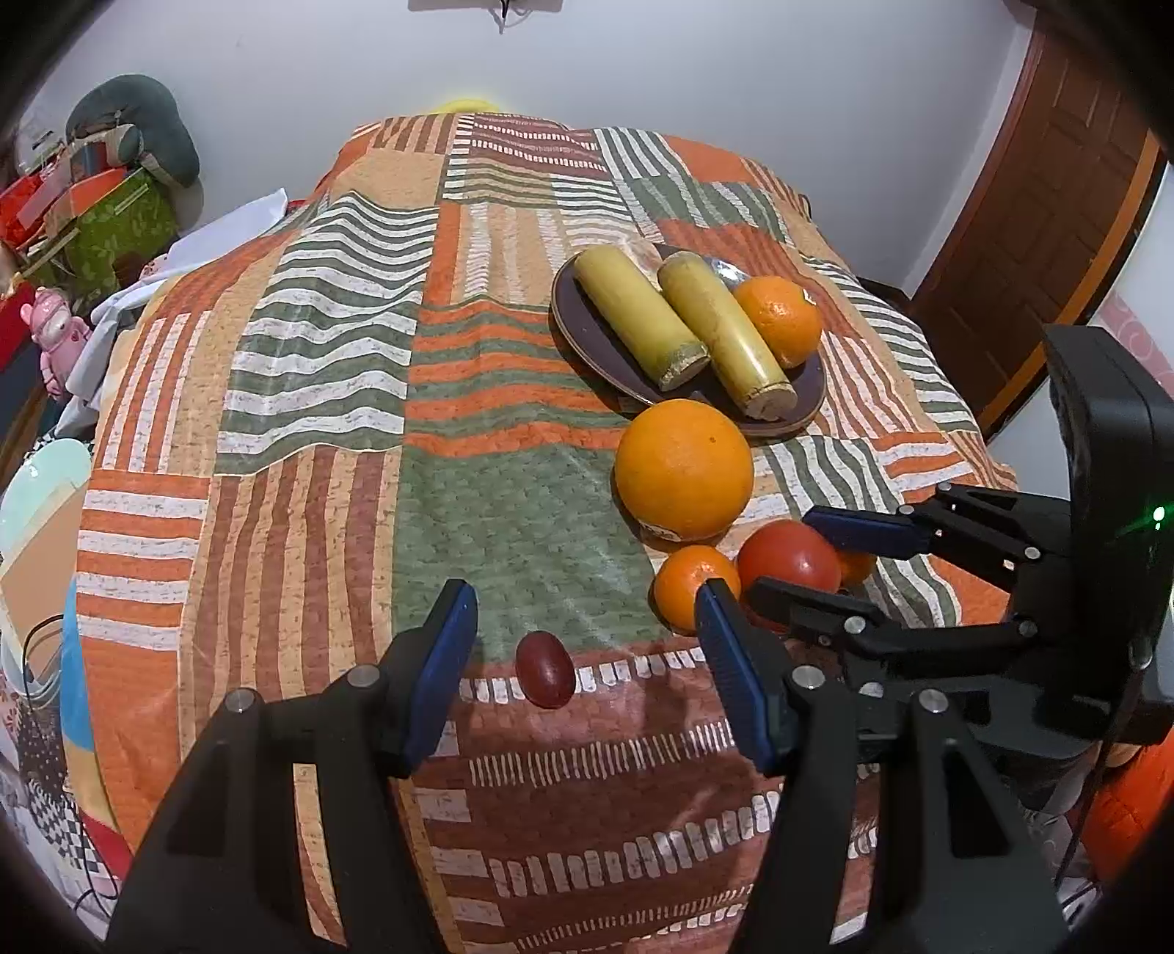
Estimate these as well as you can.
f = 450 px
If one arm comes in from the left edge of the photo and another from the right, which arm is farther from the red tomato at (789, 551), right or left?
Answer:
Left
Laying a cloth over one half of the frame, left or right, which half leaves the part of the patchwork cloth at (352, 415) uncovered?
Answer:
Right
